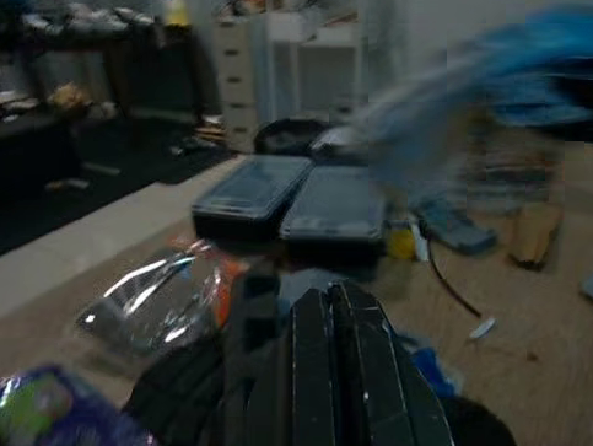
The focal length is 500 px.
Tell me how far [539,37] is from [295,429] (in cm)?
18.8

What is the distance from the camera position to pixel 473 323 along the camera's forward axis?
0.358 m

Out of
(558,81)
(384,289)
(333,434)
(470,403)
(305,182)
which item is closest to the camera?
(333,434)

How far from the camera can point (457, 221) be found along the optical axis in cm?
48.1

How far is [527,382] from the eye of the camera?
0.306m

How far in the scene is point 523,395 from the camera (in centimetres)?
29.7

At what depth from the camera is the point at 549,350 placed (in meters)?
0.328

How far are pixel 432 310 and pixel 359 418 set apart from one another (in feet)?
1.055

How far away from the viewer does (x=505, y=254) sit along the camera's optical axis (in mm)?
436

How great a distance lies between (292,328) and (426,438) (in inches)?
1.20

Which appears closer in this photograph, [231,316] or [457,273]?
[231,316]

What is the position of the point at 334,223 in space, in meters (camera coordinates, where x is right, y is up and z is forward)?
(0.032, 0.000, 0.426)

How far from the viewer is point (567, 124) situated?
0.193 m

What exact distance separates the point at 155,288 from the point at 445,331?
0.717 feet

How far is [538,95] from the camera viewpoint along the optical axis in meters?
0.192

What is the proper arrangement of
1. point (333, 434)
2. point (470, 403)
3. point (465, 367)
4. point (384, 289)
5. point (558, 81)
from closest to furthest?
1. point (333, 434)
2. point (558, 81)
3. point (470, 403)
4. point (465, 367)
5. point (384, 289)

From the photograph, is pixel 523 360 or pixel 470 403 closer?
pixel 470 403

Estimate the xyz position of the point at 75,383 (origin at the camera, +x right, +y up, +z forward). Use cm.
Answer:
(-11.0, -8.1, 24.7)

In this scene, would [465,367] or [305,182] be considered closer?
[465,367]

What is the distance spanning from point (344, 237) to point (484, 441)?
8.08 inches

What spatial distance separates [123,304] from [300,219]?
16.1cm

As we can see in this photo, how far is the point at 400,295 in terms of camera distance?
0.393 metres

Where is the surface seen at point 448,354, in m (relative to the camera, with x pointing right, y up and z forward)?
(0.102, -0.088, 0.333)
